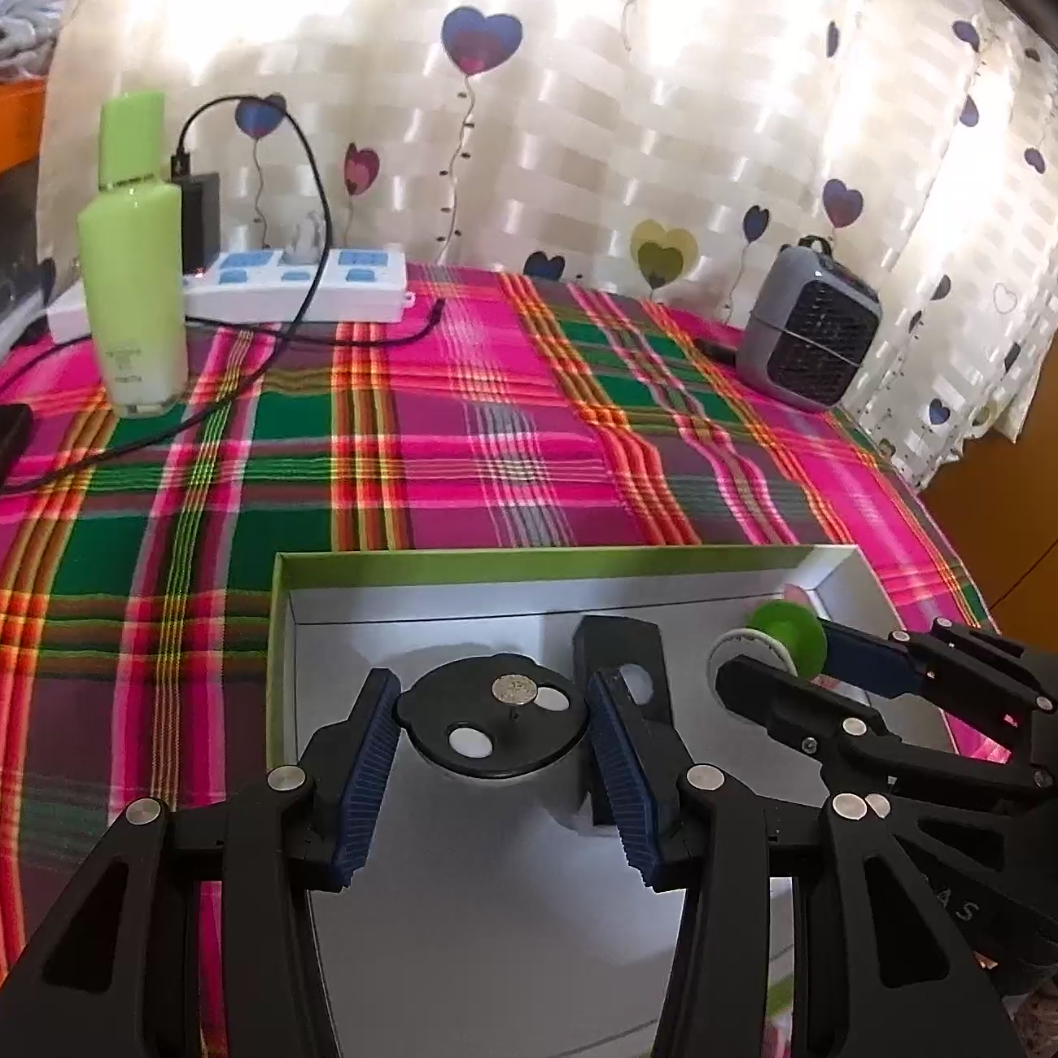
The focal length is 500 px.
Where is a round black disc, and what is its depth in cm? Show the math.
Location: (487, 703)
Opposite edges: (403, 728), (585, 706)
Span in the image = sqrt((585 - 403)**2 + (728 - 706)**2) = 183 px
True span ~ 4.0 cm
Depth = focal length * true span / span in the image = 500 * 4.0 / 183 = 10.9 cm
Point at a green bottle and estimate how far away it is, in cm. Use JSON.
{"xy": [129, 229], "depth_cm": 12.5}
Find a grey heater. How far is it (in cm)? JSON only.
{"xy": [808, 336], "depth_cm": 30.7}
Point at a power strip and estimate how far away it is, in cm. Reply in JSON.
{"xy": [251, 284], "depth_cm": 24.5}
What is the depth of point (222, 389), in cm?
21.6
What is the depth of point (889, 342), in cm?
50.6
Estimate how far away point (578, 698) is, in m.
0.108
